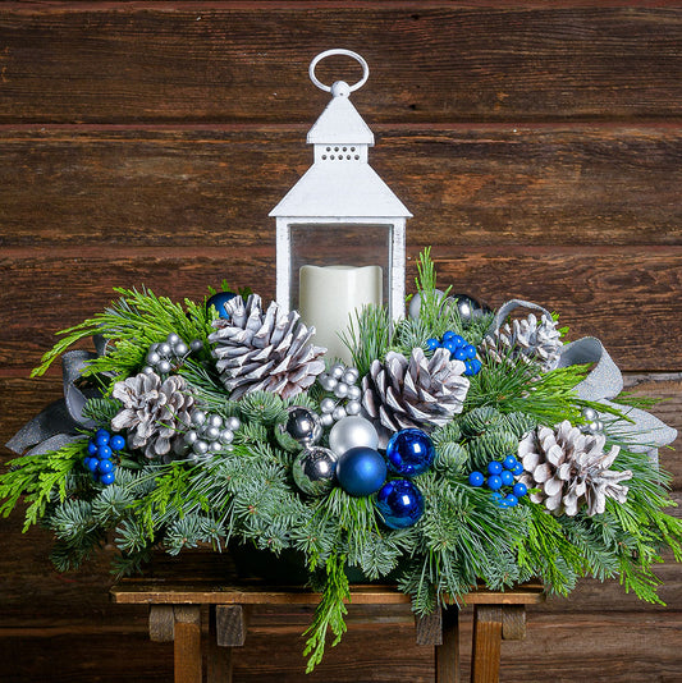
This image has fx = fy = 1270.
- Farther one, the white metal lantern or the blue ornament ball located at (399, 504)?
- the white metal lantern
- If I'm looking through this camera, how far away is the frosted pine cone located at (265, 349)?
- 100.1 cm
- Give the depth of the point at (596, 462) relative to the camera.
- 100.1 cm
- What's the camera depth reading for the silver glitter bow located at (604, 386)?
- 112.9 cm
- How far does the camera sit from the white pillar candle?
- 109.6 cm
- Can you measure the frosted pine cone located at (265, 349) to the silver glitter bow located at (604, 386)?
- 32.2 cm
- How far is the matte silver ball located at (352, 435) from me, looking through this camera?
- 100.3 cm
